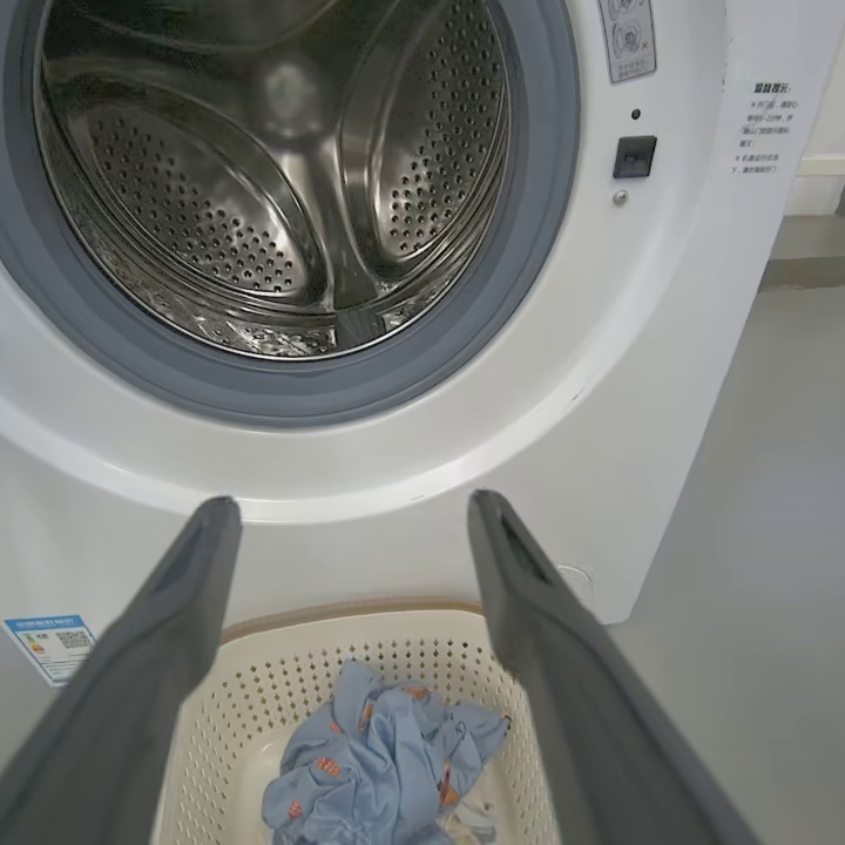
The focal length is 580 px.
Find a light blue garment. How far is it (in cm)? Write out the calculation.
Pixel: (384, 743)
Edges: (290, 739), (453, 806)
Size in the image = sqrt((453 - 290)**2 + (806 - 739)**2) = 176 px
True size ~ 12.3 cm
Distance = focal length * true size / size in the image = 580 * 12.3 / 176 = 40.5 cm
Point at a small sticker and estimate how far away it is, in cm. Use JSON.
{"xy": [55, 637], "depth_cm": 49.1}
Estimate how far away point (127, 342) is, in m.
0.353
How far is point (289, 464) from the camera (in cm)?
42.4
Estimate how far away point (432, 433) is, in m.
0.418
